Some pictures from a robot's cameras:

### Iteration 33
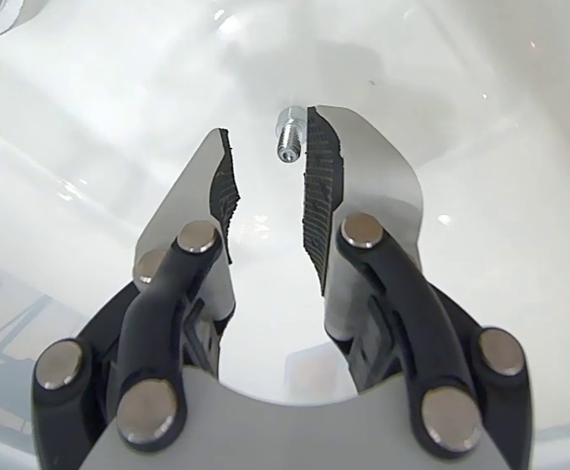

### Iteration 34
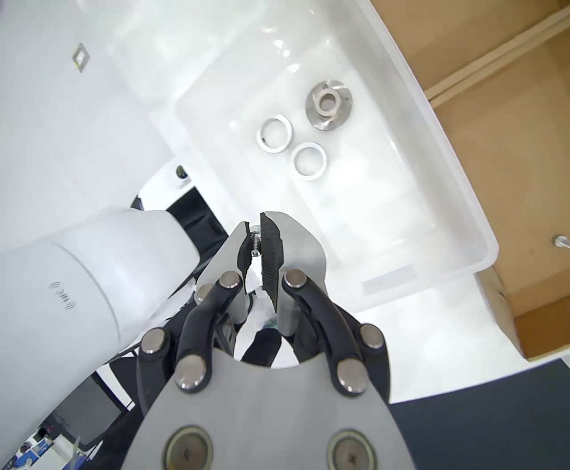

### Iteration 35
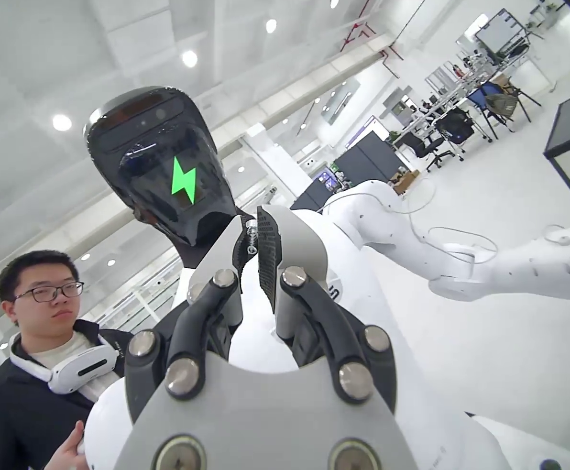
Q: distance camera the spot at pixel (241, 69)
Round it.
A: Approximately 4.65 m.
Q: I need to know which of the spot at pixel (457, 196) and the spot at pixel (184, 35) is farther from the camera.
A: The spot at pixel (184, 35).
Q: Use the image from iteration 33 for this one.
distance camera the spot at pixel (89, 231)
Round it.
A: Approximately 0.21 m.
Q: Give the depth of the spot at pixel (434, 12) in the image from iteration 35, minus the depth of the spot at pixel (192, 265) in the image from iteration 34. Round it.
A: 4.39 m.
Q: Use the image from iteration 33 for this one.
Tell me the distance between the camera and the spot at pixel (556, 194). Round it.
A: Approximately 0.15 m.
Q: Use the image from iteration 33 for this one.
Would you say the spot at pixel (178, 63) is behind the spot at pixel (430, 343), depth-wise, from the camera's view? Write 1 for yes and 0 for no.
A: 1
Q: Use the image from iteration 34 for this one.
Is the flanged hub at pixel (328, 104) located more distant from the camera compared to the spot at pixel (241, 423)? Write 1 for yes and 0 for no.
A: 1
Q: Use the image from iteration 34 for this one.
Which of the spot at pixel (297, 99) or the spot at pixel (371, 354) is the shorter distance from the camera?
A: The spot at pixel (371, 354).
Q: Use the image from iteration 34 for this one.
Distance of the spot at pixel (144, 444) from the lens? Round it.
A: Approximately 0.04 m.
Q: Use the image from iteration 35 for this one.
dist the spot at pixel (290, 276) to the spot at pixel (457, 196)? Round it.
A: Approximately 3.43 m.
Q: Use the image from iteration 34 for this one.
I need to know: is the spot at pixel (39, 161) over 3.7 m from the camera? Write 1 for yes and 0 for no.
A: 0
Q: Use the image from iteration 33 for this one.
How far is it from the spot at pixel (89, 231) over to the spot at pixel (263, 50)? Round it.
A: Approximately 0.14 m.
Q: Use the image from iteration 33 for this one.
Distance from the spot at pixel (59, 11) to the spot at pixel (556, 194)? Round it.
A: Approximately 0.19 m.
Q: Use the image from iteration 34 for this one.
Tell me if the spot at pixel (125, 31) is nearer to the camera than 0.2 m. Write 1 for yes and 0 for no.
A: 0
